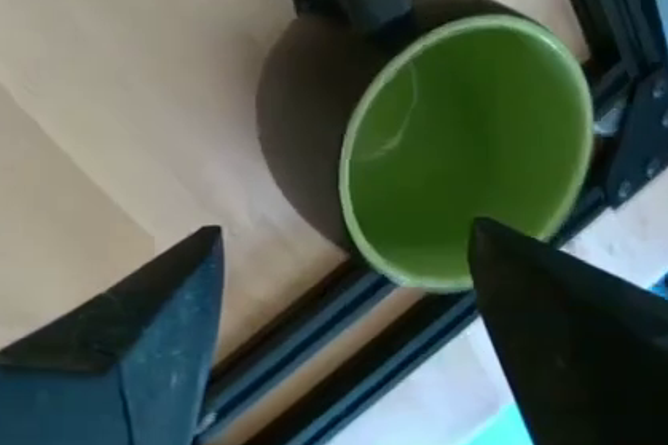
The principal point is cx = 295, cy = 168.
Q1. If the gripper had to move its fingertip point to the green mug, what x, y, z displacement in cm along the camera axes (x right, y up, z backward) would that be?
A1. (4.2, 4.5, -10.1)

